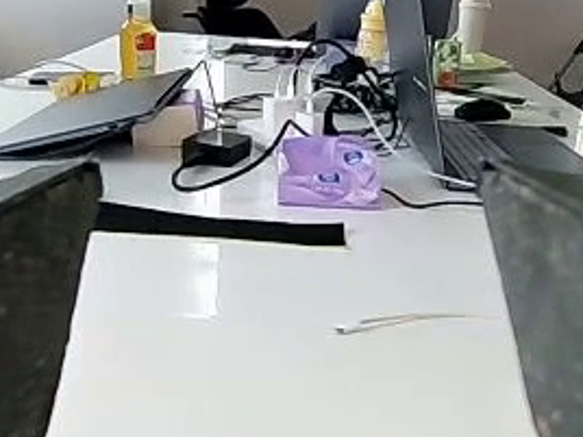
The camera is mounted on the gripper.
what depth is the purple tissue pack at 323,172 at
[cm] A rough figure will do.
About 75 cm from the camera.
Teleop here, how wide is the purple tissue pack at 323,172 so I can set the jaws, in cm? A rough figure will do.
The purple tissue pack at 323,172: about 8 cm.
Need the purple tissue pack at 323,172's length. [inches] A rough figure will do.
About 4 in.
